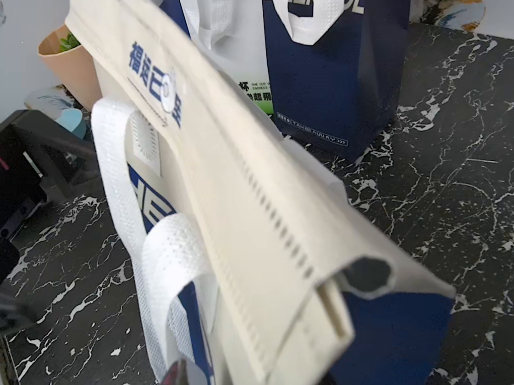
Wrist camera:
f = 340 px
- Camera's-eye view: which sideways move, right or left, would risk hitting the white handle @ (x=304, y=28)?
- Right
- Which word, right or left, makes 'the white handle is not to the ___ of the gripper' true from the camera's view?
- Left
